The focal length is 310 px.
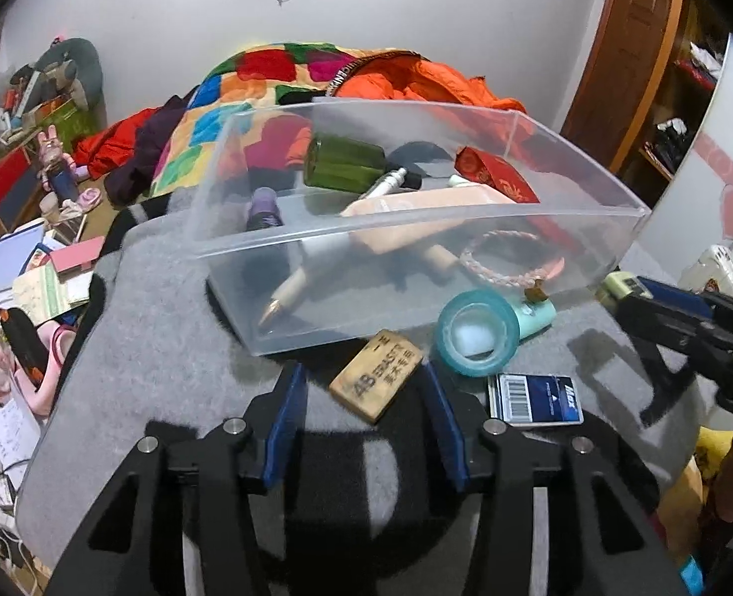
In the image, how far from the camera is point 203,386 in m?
0.126

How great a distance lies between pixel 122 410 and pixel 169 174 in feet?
1.505

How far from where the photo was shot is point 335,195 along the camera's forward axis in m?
0.230

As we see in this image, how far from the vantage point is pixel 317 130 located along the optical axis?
0.202 m

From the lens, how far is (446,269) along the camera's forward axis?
12.3cm

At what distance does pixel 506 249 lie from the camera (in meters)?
0.123

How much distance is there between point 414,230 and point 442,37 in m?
1.885

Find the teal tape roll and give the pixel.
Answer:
(479, 332)

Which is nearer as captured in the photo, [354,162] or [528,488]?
[528,488]

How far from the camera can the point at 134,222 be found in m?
0.201

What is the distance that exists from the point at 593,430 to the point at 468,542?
0.287 ft

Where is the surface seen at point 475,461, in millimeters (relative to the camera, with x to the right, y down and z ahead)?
(27, 41, 65)

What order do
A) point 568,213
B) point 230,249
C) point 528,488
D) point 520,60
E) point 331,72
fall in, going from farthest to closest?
point 520,60
point 331,72
point 568,213
point 230,249
point 528,488

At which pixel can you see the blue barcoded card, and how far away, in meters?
(536, 400), 0.122 meters

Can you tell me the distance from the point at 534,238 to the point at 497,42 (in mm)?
2045

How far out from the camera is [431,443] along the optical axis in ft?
0.383

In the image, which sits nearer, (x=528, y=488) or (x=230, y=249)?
(x=528, y=488)

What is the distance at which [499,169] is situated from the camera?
216 mm

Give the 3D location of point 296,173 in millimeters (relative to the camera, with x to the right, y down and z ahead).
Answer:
(-56, -98, 224)
